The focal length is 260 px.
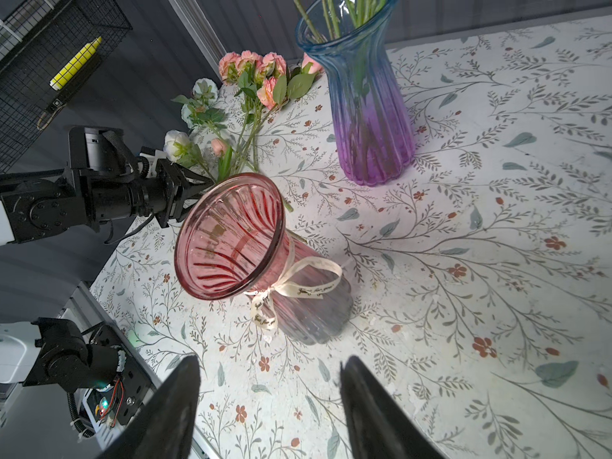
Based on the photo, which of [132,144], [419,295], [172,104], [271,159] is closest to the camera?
[419,295]

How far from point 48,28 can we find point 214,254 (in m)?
0.626

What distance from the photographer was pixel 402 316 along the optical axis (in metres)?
0.321

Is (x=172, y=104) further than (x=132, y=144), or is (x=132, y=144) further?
(x=172, y=104)

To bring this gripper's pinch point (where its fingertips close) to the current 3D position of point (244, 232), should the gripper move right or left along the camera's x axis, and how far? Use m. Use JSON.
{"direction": "left", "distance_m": 0.045}

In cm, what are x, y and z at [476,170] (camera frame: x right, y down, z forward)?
(21.7, -7.2, 36.7)

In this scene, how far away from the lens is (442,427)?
0.269 meters

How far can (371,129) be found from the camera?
1.057ft

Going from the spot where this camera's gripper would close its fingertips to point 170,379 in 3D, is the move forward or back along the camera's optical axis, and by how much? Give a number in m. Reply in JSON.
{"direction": "back", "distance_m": 0.019}

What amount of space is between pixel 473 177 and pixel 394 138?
115 millimetres

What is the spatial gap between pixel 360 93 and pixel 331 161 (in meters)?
0.178

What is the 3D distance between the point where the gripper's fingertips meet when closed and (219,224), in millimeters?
154

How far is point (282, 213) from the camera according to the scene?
172 mm

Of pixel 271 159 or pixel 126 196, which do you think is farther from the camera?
pixel 271 159

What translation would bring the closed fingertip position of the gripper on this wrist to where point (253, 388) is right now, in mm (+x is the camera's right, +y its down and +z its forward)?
(-58, 150, 248)

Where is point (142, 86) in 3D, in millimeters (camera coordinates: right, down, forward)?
(-437, -356, 623)

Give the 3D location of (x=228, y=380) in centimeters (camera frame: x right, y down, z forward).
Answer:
(-11.3, 20.1, 35.9)

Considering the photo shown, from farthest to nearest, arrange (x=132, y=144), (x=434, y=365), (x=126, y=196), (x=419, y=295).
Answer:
(x=132, y=144)
(x=126, y=196)
(x=419, y=295)
(x=434, y=365)

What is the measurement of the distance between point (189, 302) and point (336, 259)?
27.3 centimetres

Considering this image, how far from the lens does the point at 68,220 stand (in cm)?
28.9

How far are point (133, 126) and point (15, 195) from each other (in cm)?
46.5

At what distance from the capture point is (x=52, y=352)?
31.9 cm

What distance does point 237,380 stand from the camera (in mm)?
354

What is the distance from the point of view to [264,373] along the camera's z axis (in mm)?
346

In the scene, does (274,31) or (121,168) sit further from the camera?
(274,31)

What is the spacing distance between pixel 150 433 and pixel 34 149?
28.28 inches

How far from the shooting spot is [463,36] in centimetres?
48.7
